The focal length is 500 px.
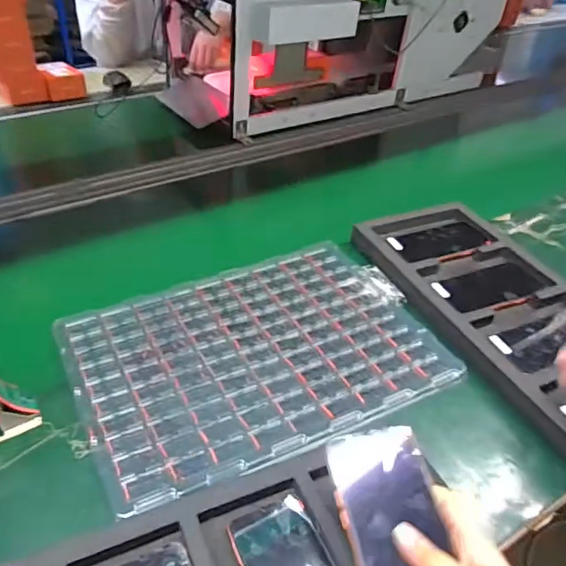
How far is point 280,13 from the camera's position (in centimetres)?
102.3

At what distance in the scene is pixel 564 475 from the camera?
55.7 centimetres

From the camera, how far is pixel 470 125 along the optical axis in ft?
7.002

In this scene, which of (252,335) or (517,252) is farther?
(517,252)

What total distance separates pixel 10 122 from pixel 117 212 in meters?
0.414

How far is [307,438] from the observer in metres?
0.541

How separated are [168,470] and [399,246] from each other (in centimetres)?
52.1

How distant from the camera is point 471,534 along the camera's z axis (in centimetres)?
38.3

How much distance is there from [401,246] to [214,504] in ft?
1.723

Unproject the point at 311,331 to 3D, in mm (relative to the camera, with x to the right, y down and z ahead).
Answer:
(34, 66, 673)

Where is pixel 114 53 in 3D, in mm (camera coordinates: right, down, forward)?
(-554, -740, 1585)

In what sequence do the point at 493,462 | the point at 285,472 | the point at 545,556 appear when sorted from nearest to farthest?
the point at 285,472 < the point at 493,462 < the point at 545,556

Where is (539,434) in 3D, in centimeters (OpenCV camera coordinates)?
(28.4, 17.2, 58.8)

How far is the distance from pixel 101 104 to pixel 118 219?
37.6 cm

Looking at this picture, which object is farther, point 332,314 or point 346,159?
point 346,159

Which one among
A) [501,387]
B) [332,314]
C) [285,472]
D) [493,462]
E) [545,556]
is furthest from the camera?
[545,556]

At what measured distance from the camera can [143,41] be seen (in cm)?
173.8

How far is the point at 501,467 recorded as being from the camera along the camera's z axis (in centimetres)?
55.6

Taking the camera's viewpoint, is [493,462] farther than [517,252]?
No

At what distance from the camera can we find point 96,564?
1.312 ft

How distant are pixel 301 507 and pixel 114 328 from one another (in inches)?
13.00

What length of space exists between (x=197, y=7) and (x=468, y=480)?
3.719ft

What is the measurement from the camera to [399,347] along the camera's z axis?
2.201 feet
